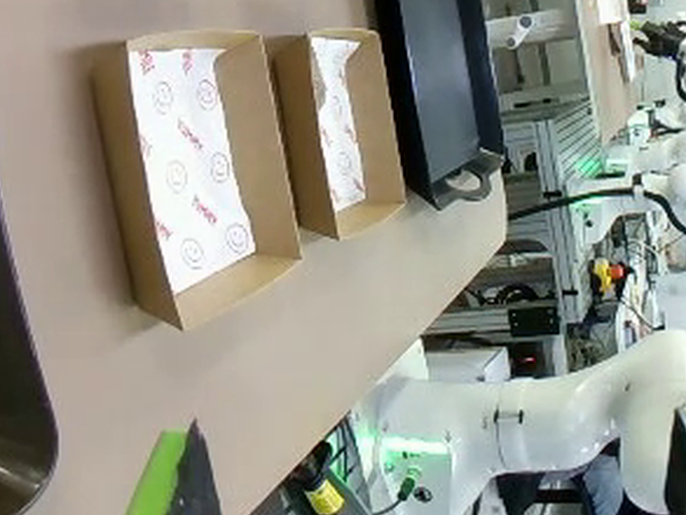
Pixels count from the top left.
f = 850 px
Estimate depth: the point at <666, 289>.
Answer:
Depth: 263.3 cm.
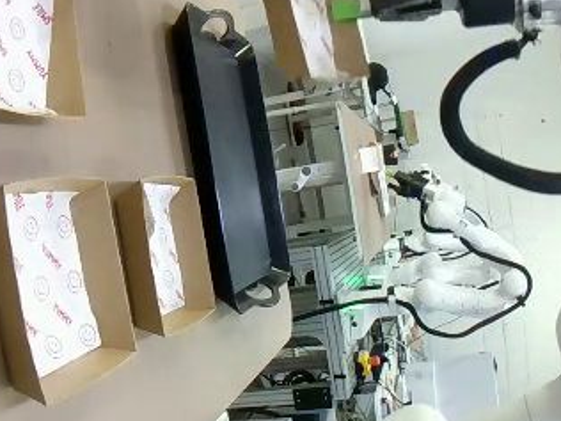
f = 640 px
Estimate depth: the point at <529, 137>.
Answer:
Depth: 426.7 cm.
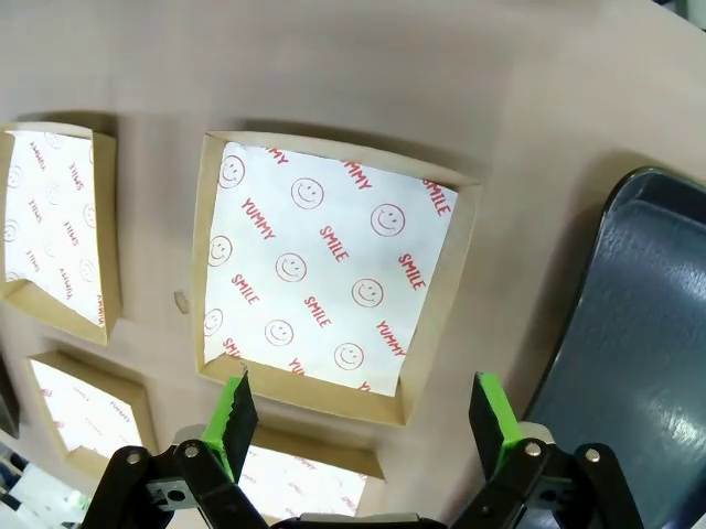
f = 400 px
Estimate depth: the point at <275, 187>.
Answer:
Depth: 20.9 cm.
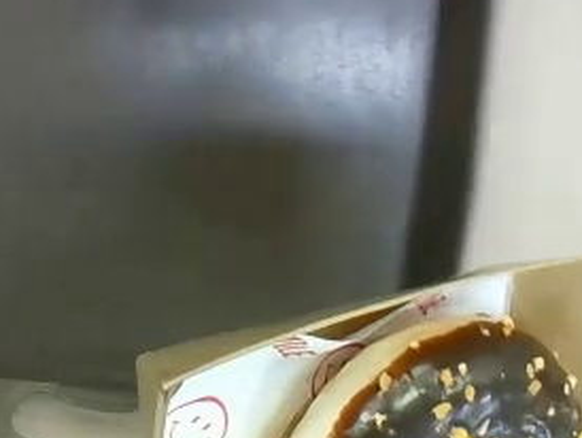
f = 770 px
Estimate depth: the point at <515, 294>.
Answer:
Depth: 18.4 cm.
